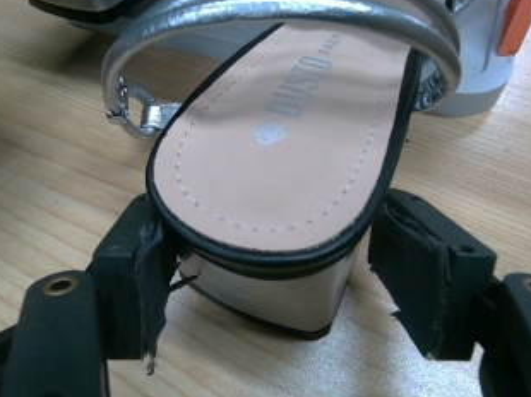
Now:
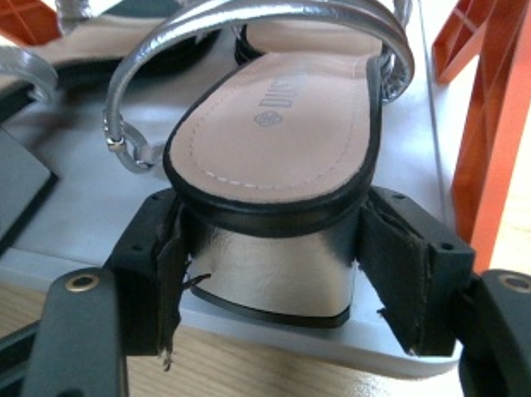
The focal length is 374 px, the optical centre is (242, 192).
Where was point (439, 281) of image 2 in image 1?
on the gripper
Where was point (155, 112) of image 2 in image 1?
out of view
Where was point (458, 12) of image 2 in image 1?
out of view
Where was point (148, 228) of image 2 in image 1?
on the gripper
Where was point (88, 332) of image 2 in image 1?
on the gripper
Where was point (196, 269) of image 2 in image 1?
on the gripper
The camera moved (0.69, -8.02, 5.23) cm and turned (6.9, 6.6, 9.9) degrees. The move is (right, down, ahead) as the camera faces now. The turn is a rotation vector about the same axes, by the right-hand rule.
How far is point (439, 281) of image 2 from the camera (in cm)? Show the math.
Match in image 1: it moves with the camera, so can't triangulate
Depth by eye ≈ 6.7 cm
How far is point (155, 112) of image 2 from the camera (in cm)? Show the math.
Match in image 1: out of view, so can't triangulate
Depth by eye ≈ 19.5 cm
